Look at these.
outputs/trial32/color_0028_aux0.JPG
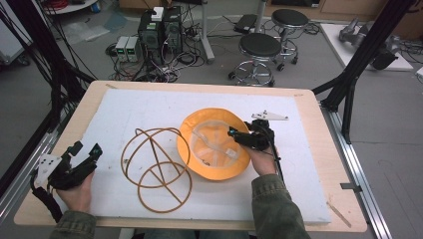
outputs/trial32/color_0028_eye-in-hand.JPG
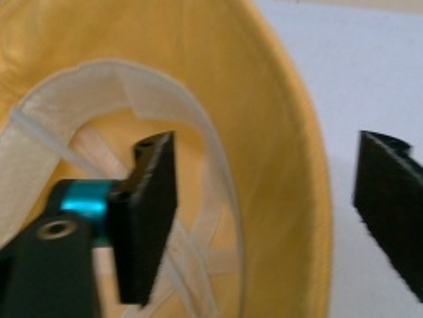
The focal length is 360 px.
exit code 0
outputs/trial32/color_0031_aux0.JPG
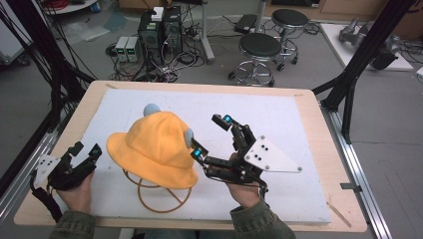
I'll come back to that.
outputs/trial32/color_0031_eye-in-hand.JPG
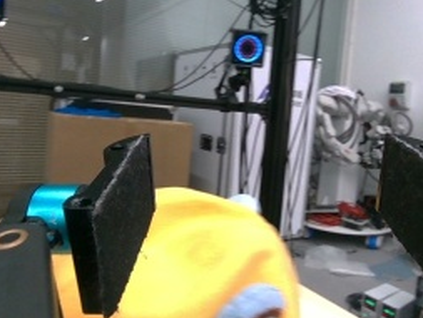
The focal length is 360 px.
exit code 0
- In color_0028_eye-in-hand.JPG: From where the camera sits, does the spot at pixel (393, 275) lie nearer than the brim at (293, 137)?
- no
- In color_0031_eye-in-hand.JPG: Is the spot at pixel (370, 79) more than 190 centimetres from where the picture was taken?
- yes
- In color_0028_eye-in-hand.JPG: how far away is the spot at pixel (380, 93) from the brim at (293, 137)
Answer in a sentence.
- Going straight from the brim at (293, 137) to the spot at pixel (380, 93) covers 21.2 centimetres.
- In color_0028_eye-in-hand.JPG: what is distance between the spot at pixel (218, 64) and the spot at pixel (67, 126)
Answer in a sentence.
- From the spot at pixel (218, 64) to the spot at pixel (67, 126) it is 11.7 centimetres.
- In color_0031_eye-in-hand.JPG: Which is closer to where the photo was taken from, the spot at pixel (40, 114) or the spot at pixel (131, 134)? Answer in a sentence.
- Of the spot at pixel (40, 114) and the spot at pixel (131, 134), the one in front from the camera's view is the spot at pixel (131, 134).
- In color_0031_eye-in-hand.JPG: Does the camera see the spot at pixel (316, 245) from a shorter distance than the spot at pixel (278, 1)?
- no
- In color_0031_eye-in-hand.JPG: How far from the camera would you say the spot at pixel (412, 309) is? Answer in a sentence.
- Along the camera's viewing axis, the spot at pixel (412, 309) is 166.2 centimetres out.
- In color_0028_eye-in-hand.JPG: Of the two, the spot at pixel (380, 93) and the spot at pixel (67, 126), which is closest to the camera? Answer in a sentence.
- The spot at pixel (380, 93) and the spot at pixel (67, 126) differ in depth, and the closer of them is the spot at pixel (67, 126).
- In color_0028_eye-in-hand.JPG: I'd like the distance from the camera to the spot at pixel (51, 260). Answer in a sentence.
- The photo places the spot at pixel (51, 260) at a depth of 6.0 centimetres.
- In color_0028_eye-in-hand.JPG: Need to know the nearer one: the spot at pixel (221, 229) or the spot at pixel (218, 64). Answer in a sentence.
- In the comparison between the spot at pixel (221, 229) and the spot at pixel (218, 64), the closer to the camera is the spot at pixel (218, 64).
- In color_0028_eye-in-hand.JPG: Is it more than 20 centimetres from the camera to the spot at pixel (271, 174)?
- no
